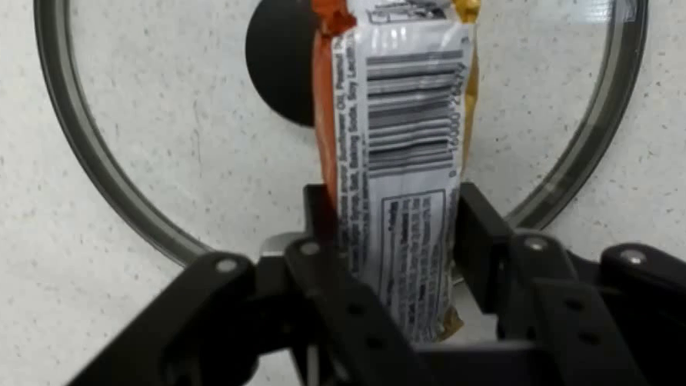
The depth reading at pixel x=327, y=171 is 154 mm.
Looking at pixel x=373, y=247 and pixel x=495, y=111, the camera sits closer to pixel x=373, y=247.
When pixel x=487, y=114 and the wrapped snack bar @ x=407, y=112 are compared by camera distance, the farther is pixel x=487, y=114.
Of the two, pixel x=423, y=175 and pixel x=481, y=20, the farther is pixel x=481, y=20.
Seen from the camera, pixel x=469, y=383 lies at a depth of 94 mm.
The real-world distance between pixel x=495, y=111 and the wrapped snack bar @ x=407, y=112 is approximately 157 mm.
